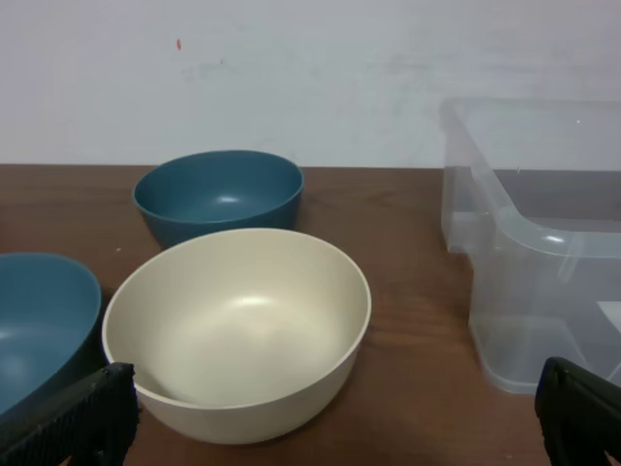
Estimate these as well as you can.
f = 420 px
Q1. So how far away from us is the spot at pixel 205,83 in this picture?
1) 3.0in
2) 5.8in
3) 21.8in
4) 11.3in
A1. 3)

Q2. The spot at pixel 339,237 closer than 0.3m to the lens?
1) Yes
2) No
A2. 2)

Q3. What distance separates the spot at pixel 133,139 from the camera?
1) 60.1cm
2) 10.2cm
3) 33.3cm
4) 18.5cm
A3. 1)

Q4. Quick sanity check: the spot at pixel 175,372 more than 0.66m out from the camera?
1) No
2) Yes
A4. 1)

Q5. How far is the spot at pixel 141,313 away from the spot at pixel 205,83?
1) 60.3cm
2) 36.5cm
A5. 2)

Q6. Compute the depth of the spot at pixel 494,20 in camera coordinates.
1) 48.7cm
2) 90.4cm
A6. 1)

